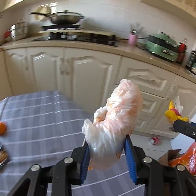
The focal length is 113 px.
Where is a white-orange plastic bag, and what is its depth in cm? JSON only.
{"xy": [115, 127], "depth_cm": 10.7}
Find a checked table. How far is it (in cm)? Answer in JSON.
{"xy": [36, 120], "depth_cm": 24.5}
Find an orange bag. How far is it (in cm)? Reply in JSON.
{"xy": [192, 158], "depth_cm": 66.0}
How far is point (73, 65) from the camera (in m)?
0.755
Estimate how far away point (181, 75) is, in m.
0.665
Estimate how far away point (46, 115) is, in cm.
26.1
